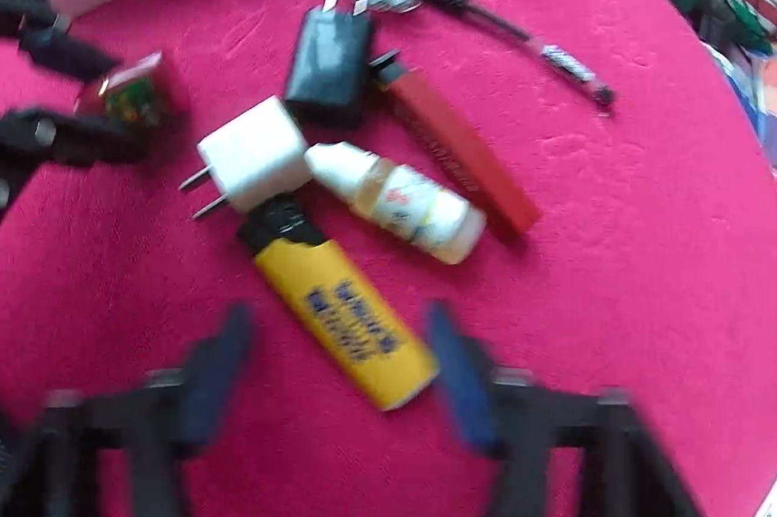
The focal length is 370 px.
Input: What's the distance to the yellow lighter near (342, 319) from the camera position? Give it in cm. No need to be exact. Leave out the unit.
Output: 11
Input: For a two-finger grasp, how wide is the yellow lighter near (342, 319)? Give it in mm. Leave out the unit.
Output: 25
